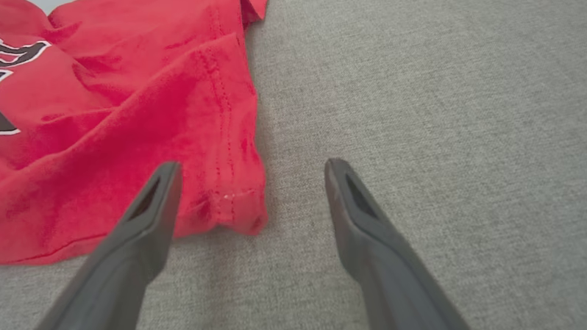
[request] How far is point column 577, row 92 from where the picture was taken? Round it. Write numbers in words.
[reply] sixteen centimetres
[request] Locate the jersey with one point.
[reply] column 187, row 115
